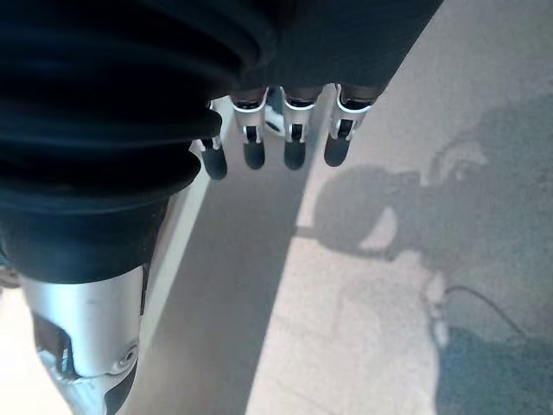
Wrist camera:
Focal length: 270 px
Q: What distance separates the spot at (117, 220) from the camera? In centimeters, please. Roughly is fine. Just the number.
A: 8
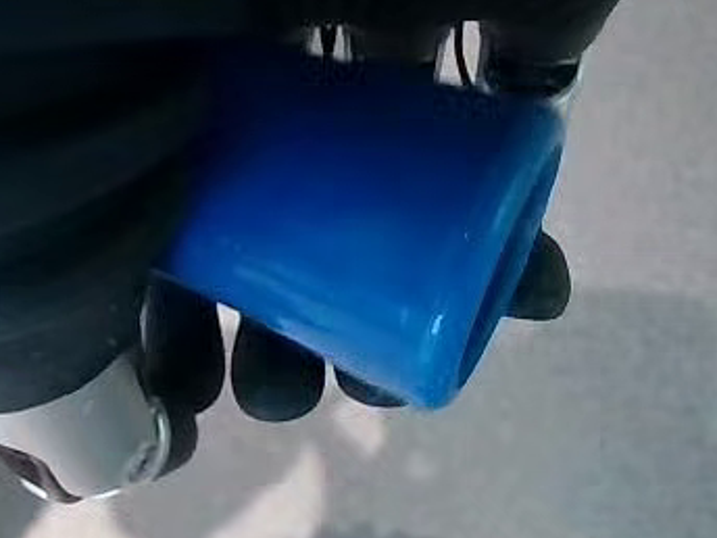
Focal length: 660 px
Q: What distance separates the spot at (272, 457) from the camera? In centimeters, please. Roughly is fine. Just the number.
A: 42
